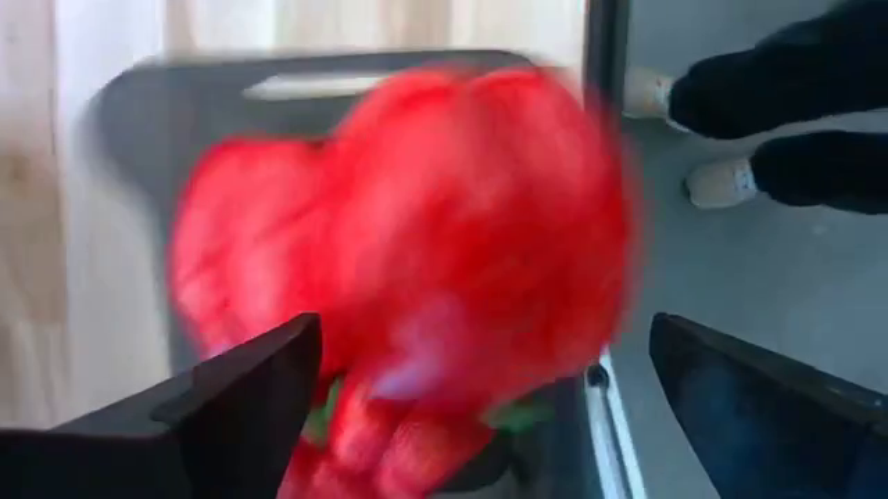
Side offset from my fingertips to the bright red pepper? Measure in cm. Left: 1.3 centimeters.
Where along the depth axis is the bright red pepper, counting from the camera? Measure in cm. 11.2 centimeters.
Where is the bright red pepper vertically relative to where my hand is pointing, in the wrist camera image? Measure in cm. Up: 2.3 centimeters.
